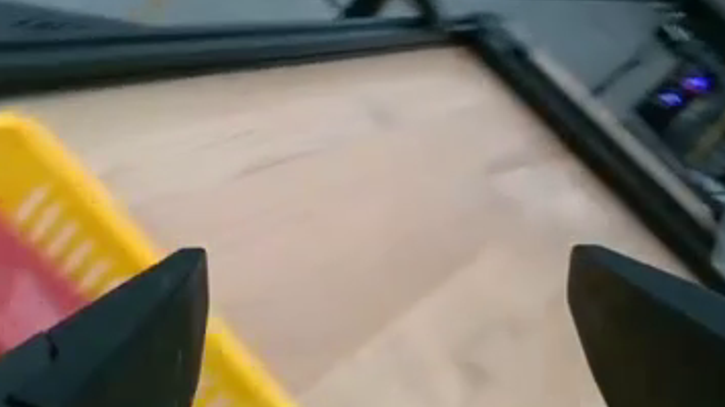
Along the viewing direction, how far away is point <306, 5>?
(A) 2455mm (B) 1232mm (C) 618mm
A
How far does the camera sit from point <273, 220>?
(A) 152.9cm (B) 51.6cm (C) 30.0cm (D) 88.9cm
C
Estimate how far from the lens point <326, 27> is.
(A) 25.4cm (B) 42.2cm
B
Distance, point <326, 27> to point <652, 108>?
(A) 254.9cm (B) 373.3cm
B
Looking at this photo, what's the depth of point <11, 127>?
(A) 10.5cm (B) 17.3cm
B
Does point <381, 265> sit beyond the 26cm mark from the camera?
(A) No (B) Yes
B
